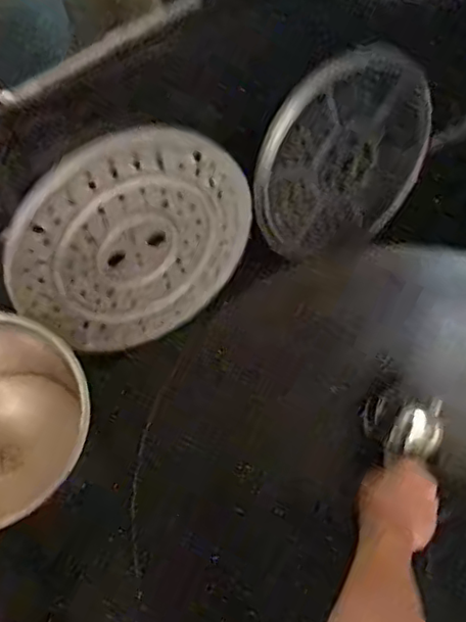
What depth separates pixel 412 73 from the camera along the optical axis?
0.598 meters

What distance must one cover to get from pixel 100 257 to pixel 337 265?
0.272 metres

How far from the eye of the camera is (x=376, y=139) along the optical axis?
0.632m

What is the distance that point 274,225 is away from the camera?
2.046ft

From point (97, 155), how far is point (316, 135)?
0.700ft

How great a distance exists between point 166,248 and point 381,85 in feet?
0.811

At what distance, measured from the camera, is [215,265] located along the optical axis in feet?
2.049

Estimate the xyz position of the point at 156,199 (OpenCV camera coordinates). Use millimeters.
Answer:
(-64, -93, 540)

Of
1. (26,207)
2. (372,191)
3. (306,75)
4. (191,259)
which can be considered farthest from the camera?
(372,191)

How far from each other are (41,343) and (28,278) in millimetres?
106

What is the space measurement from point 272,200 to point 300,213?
0.150ft

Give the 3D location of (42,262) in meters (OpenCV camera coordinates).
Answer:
(-0.153, -0.038, 0.511)

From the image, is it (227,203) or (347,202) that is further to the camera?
(347,202)

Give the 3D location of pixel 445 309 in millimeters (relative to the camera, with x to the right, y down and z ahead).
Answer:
(235, -1, 704)

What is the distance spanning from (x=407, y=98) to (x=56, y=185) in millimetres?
348

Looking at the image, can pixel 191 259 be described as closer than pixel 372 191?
Yes

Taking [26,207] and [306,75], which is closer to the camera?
[26,207]

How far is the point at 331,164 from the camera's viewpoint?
62.2cm

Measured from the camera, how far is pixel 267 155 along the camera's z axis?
0.576 metres

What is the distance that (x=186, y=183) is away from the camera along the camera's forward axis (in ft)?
1.783

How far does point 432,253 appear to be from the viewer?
714mm

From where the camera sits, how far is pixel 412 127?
2.117 feet

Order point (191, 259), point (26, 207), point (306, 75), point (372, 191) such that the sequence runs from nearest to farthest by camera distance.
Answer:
point (26, 207)
point (306, 75)
point (191, 259)
point (372, 191)
